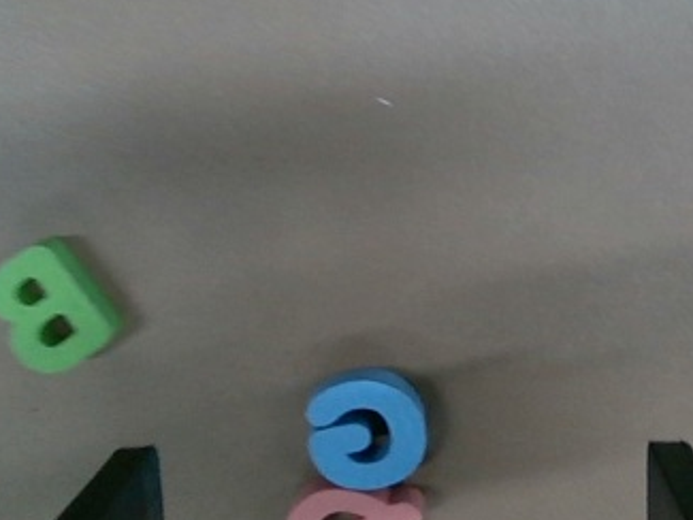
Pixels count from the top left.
Input: would 90 mm of forward travel leave the gripper short of the pink letter @ x=384, y=512
(Y/N)
Output: N
Input: Sideways and up-down adjustment to point the claw at the pink letter @ x=384, y=512 in millimetres?
Output: Left 8 mm, down 41 mm
